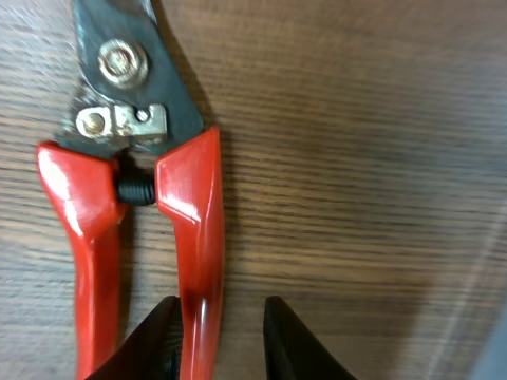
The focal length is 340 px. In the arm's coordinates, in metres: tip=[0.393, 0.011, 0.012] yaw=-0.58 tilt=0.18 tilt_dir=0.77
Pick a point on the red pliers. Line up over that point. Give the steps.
Red pliers: pixel (133, 112)
Going straight down, the gripper lands at: (223, 293)
Gap right in the image ~ -0.024 m
Gap up in the image ~ 0.053 m
Image right, in the arm's axes = (cos(yaw), sin(yaw)) = (cos(-0.58), sin(-0.58)) = (0.836, -0.548)
Image up, in the arm's axes = (-sin(yaw), cos(yaw)) = (0.548, 0.836)
Move = gap right * image right + gap up * image up = -0.024 * (0.836, -0.548) + 0.053 * (0.548, 0.836) = (0.009, 0.057) m
New position = tip + move = (0.393, 0.011) + (0.009, 0.057) = (0.402, 0.068) m
Length of the move = sqrt(0.009**2 + 0.057**2) = 0.058 m
Lined up to begin with (within 0.02 m)? 0.058 >= 0.02, so no
